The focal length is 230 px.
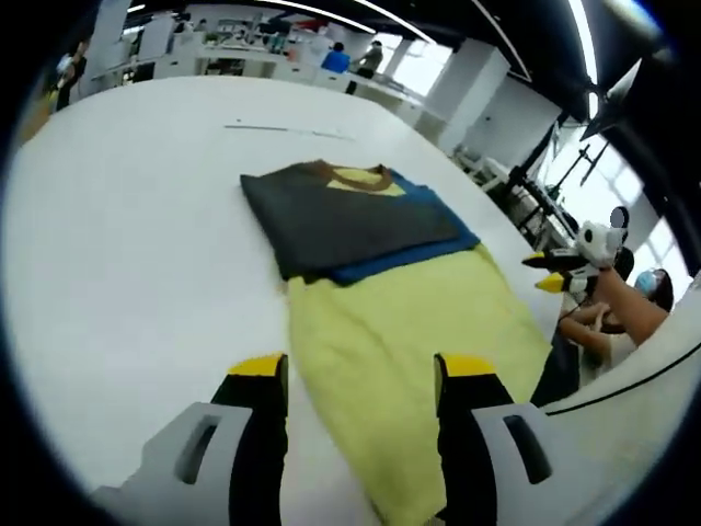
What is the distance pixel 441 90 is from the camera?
3.217 metres

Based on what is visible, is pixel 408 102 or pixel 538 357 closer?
pixel 538 357

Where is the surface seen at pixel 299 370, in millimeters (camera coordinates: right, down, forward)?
(-43, 80, 146)

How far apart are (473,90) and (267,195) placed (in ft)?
13.941

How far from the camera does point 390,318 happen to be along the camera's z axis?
20.6 centimetres

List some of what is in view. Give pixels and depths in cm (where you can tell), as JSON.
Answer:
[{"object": "white table", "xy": [131, 240]}, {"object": "brown collar", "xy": [351, 176], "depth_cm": 33.6}, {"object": "dark grey panel", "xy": [340, 225], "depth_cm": 25.3}]

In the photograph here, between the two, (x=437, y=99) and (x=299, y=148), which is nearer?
(x=299, y=148)

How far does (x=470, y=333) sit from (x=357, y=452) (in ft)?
0.584

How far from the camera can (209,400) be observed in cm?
10.5

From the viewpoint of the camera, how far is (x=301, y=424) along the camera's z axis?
0.397 ft

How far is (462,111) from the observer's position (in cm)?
309.0

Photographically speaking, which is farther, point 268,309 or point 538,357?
point 538,357

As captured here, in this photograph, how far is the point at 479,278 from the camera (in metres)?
0.314

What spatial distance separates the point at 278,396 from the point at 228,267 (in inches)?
5.17

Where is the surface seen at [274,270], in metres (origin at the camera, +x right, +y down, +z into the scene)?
(-0.075, 0.011, 0.192)

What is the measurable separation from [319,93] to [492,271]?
0.842 m

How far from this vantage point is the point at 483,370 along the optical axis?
0.276ft

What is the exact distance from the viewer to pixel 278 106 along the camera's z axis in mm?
462
